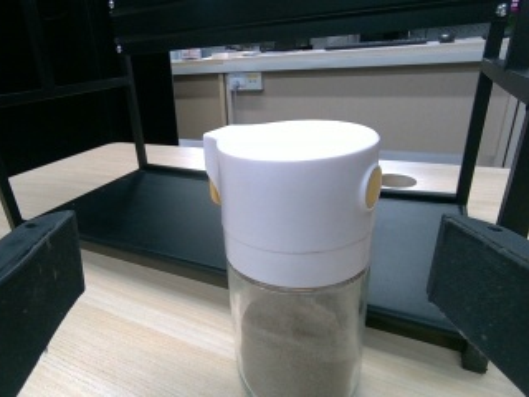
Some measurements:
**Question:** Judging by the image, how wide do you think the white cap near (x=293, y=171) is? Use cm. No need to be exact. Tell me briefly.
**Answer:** The span of the white cap near (x=293, y=171) from edge to edge is 5 centimeters.

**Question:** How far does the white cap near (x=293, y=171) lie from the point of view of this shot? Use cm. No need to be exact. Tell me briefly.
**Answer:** The range from the camera to the white cap near (x=293, y=171) is 11 centimeters.

